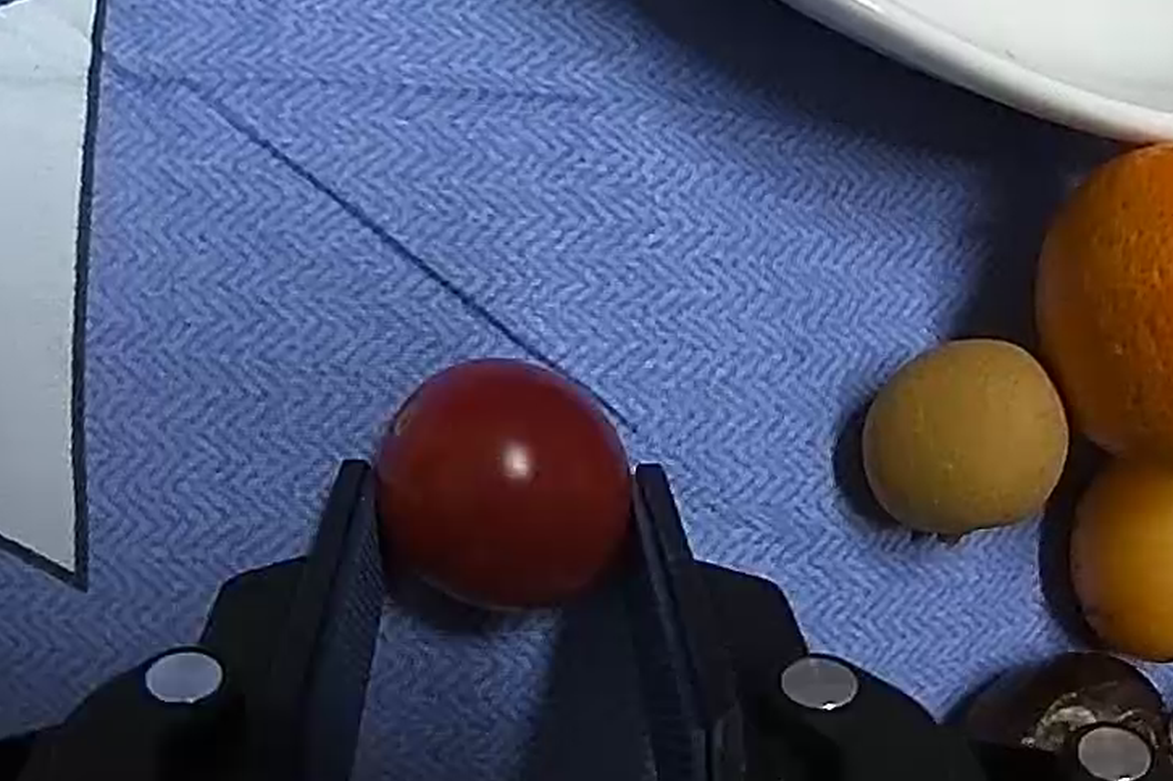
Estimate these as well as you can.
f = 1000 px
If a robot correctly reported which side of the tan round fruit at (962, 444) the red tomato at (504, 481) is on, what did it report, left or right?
left
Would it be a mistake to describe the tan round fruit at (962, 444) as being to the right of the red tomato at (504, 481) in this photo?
no
